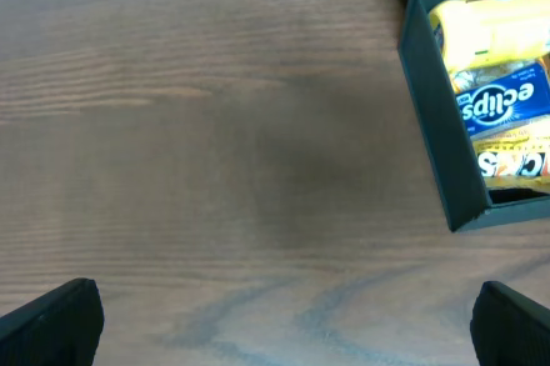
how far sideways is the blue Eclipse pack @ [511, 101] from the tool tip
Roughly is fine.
Right by 0.18 m
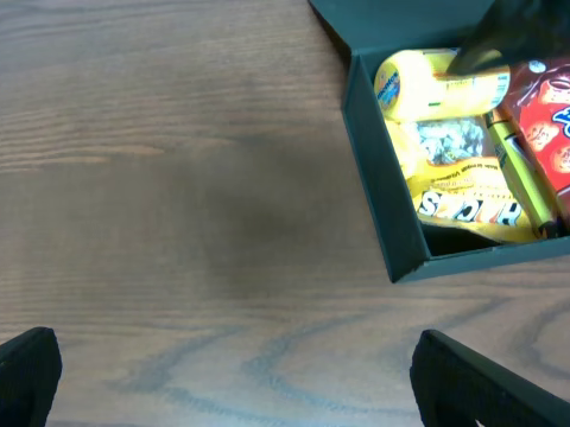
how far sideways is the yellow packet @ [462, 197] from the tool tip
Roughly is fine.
Right by 0.18 m
